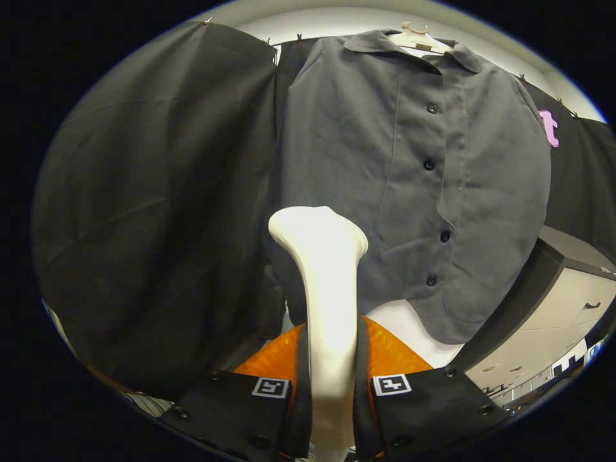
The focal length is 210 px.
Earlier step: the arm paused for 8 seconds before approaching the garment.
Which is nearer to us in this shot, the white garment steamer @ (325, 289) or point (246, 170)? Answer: The white garment steamer @ (325, 289).
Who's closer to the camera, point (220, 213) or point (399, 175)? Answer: Point (399, 175).
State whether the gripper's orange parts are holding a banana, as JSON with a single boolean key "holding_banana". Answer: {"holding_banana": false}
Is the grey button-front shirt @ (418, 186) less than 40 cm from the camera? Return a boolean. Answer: True
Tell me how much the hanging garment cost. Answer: Can't tell from the photo
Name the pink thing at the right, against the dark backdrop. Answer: A letter "t"
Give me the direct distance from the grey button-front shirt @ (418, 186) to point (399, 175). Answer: About 3.0 cm.
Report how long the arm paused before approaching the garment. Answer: 8 seconds
